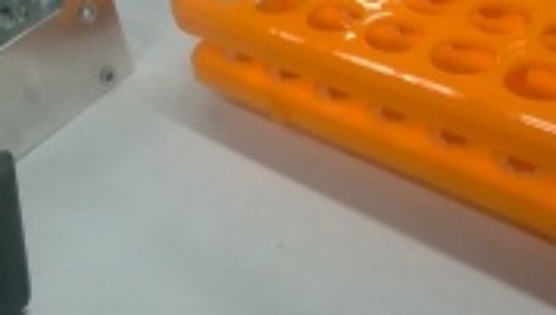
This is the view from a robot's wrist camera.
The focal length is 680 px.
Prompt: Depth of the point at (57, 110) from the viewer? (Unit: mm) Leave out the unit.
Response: 270

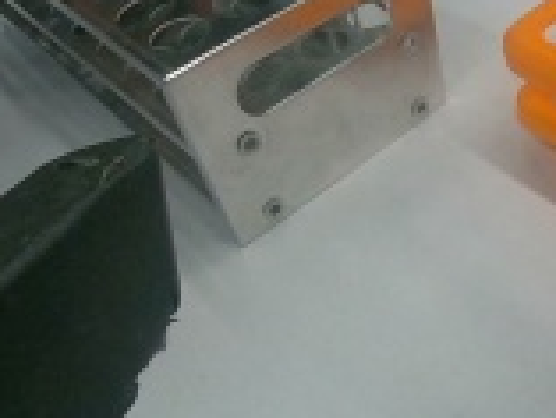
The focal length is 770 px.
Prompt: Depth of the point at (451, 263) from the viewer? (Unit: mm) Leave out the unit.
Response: 248

